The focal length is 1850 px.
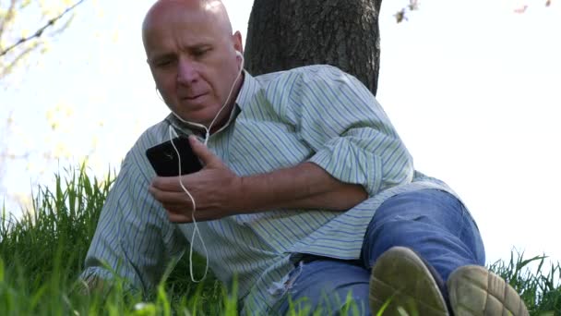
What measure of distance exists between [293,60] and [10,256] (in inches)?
63.6

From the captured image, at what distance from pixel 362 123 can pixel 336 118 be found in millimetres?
93

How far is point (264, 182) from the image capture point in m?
6.15

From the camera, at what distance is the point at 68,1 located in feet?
42.1

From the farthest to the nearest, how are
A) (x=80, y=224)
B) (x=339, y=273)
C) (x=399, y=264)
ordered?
1. (x=80, y=224)
2. (x=339, y=273)
3. (x=399, y=264)

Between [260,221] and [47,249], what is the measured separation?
242cm

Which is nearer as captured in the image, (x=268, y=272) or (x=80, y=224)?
(x=268, y=272)

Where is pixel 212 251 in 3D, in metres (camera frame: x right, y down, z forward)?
(-0.26, 0.35, 6.98)

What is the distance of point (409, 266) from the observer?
188 inches

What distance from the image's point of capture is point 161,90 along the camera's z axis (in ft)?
22.9

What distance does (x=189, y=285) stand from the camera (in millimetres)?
8113

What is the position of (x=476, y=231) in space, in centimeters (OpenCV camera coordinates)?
(67, 25, 637)

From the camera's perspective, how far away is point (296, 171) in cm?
619

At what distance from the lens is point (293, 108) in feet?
22.1

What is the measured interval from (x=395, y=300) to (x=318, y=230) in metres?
1.40

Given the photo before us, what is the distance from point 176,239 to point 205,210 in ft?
4.09

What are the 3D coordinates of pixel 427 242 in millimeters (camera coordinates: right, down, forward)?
(426, 244, 5357)

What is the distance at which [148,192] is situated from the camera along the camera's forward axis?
715 cm

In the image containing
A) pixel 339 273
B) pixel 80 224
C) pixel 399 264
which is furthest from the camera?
pixel 80 224

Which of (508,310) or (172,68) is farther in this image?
(172,68)

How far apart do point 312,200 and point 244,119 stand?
2.06 feet

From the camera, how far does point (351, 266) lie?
6.06 meters

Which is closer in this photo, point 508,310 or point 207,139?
point 508,310
